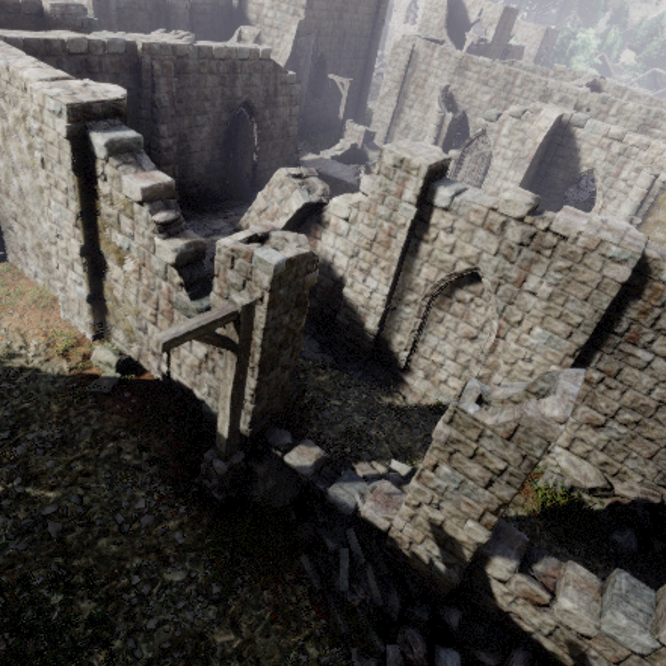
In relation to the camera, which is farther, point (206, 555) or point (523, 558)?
point (206, 555)

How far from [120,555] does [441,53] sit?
92.2ft

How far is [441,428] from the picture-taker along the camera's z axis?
22.6 feet

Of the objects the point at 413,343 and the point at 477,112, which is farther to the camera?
the point at 477,112

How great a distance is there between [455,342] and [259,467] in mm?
6084

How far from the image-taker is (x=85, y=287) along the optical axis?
38.1 feet

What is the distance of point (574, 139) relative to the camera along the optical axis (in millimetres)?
21066

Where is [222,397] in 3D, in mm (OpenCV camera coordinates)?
(-1832, 1053, 8243)

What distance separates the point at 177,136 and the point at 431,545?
15797mm

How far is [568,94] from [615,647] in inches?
977

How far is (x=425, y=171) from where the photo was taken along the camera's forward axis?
10.6m

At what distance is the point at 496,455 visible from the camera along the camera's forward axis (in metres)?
6.58

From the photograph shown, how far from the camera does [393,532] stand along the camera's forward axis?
8580 mm

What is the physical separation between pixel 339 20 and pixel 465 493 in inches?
1259

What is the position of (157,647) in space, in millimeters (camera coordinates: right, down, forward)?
(-2632, 4709, 7738)

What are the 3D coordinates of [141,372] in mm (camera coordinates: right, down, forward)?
(-4704, 916, 12138)

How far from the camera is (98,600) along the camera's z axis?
807 cm

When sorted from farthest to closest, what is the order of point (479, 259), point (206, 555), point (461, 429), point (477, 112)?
1. point (477, 112)
2. point (479, 259)
3. point (206, 555)
4. point (461, 429)

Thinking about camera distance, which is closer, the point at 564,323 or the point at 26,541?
the point at 26,541

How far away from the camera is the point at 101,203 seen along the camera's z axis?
10274 mm

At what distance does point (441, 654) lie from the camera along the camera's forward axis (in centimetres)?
799

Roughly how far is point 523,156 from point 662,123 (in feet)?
27.1

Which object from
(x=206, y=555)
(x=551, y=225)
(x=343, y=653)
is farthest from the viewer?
(x=551, y=225)
